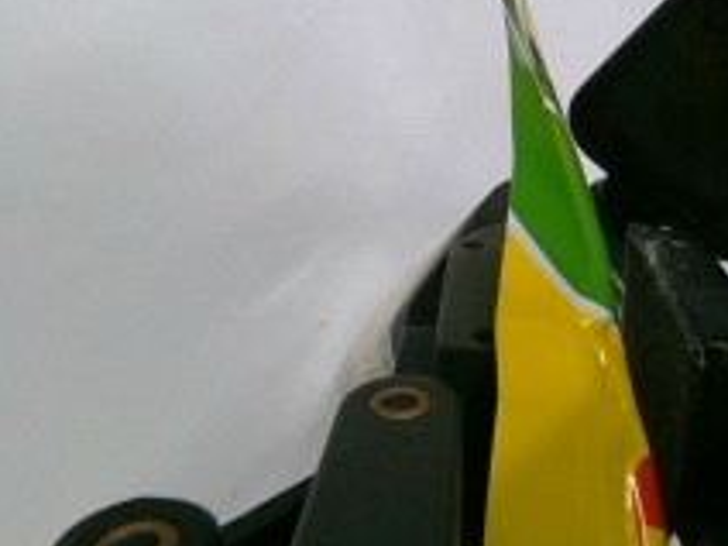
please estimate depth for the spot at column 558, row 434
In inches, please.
3.2 in

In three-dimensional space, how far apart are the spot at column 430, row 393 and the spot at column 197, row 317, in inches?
7.7 in

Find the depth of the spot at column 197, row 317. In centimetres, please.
26.5 cm

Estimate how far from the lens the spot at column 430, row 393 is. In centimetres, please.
7.9 cm

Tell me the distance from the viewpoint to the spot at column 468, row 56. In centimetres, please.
32.7 cm

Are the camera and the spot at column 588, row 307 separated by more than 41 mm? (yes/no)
yes

